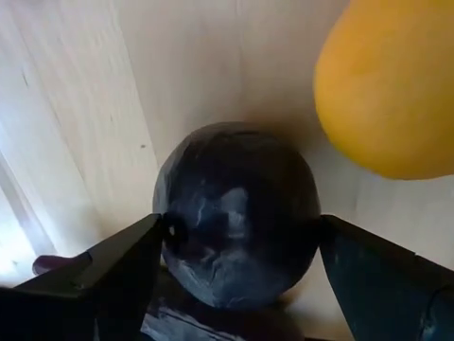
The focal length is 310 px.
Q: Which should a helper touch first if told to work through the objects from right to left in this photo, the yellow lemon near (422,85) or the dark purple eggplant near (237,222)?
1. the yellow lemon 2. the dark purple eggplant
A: 1
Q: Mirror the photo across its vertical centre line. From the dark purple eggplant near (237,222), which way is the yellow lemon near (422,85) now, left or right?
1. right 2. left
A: 2
